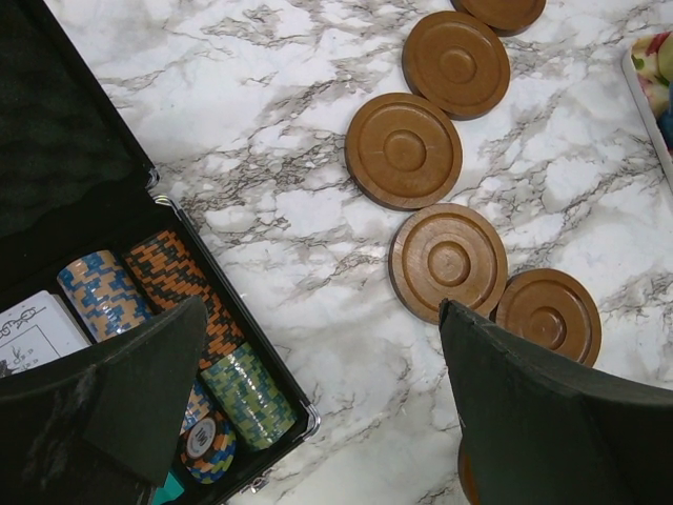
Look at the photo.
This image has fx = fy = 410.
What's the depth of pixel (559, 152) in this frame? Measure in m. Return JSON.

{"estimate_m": 0.415}

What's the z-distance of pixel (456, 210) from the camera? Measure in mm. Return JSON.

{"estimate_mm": 370}

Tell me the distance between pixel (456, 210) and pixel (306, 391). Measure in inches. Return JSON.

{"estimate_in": 8.0}

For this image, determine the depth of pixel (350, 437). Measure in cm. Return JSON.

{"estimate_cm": 33.4}

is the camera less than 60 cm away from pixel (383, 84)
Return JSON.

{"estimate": true}

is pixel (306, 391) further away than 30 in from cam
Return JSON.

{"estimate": false}

